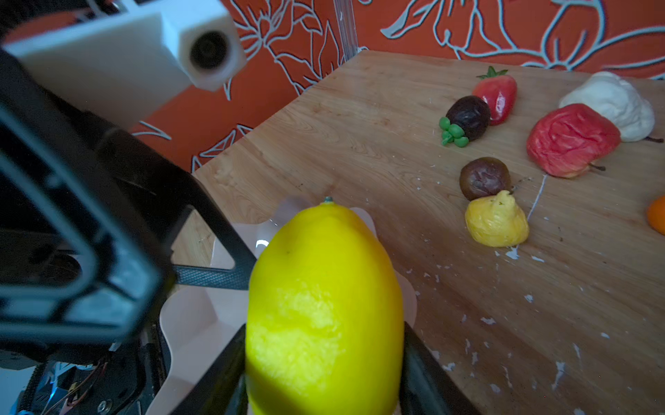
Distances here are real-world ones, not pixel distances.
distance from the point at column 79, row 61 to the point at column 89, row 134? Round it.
1 inch
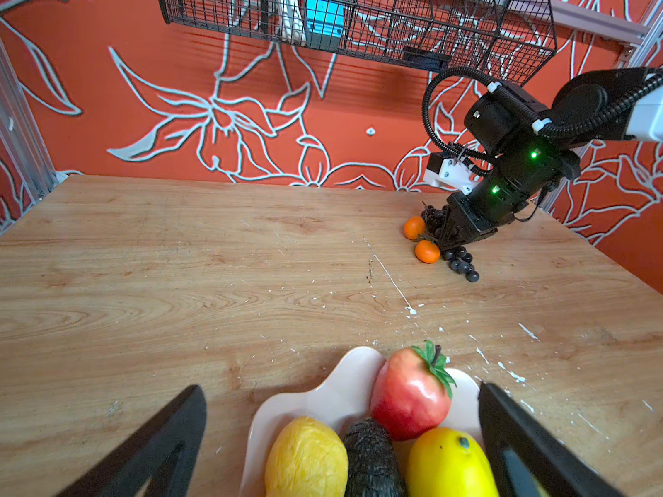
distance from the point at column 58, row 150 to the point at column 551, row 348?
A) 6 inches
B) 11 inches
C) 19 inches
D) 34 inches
D) 34 inches
